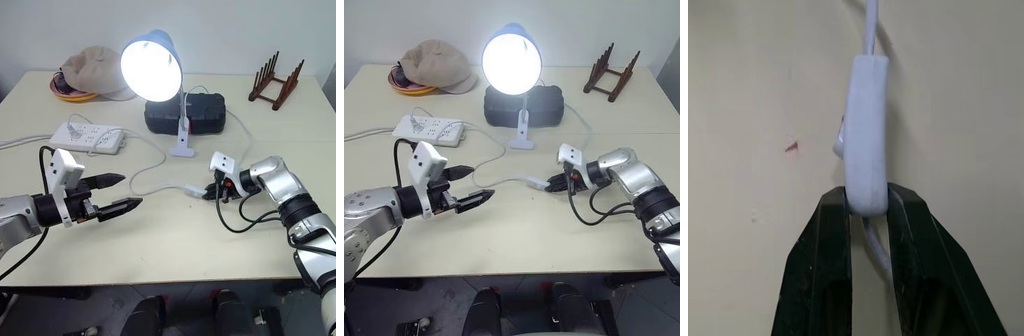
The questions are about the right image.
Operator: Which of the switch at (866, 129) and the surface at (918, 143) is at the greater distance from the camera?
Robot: surface at (918, 143)
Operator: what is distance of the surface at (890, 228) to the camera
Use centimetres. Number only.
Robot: 8.4
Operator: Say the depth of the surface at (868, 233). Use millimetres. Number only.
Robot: 104
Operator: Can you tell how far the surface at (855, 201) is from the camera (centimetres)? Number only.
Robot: 8.7
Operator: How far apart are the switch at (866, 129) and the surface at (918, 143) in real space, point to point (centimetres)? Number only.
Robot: 4.1
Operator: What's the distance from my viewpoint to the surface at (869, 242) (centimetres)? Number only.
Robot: 10.4
